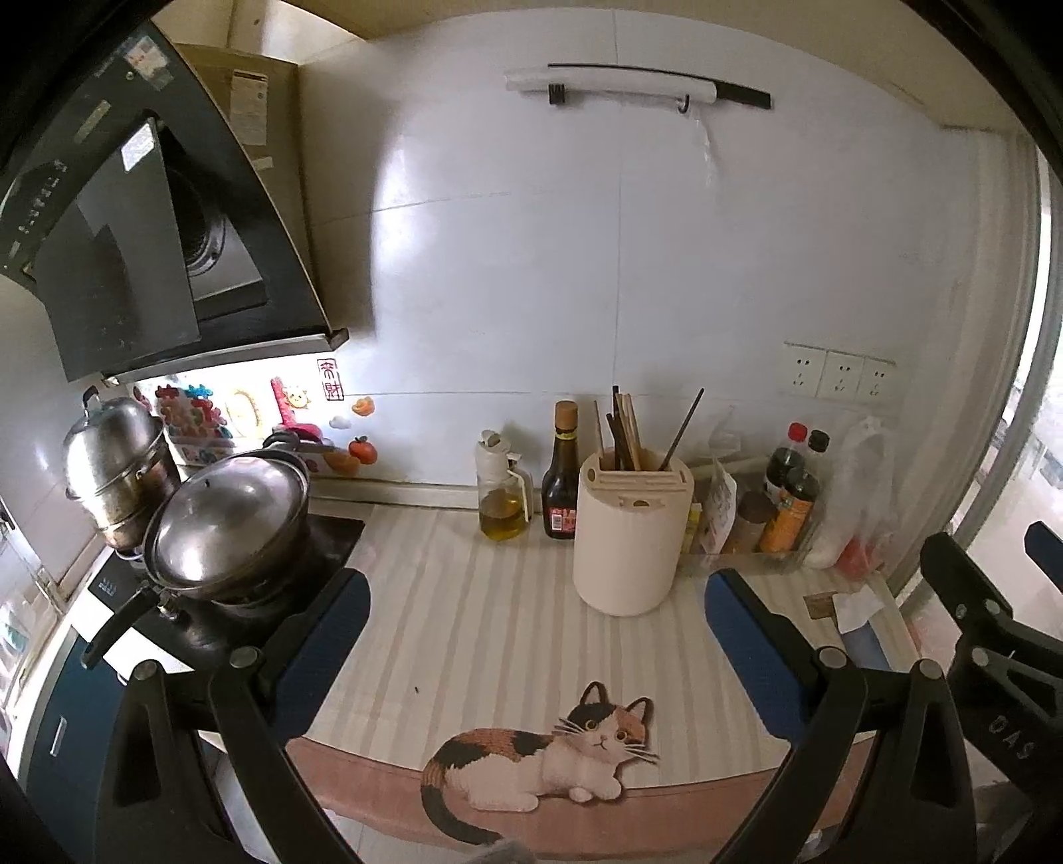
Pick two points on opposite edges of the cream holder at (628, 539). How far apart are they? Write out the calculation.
Physical span: about 13.8 cm
Opposite edges: (575, 529), (683, 538)
Span in pixels = sqrt((683 - 575)^2 + (538 - 529)^2) = 108 px
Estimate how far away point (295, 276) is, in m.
0.410
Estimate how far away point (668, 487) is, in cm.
46.5
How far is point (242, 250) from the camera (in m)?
0.383
